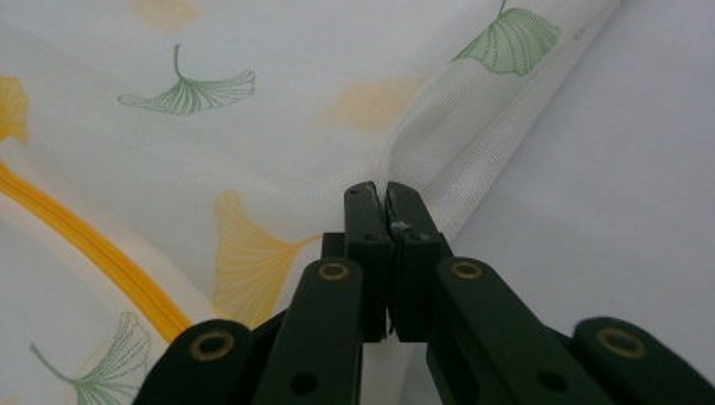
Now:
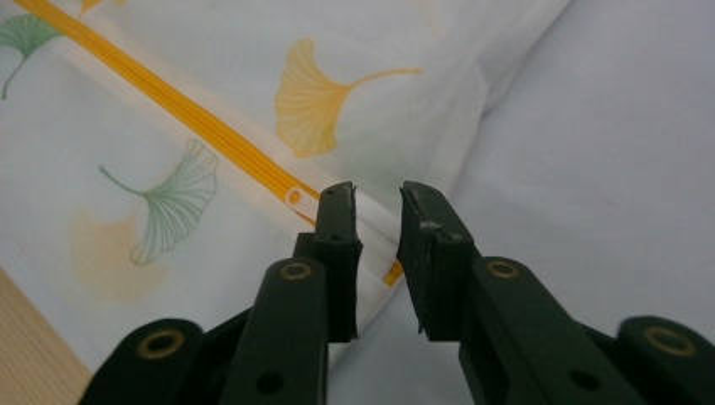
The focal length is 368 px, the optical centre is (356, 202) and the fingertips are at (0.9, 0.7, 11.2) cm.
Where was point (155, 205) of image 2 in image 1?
[84, 398]
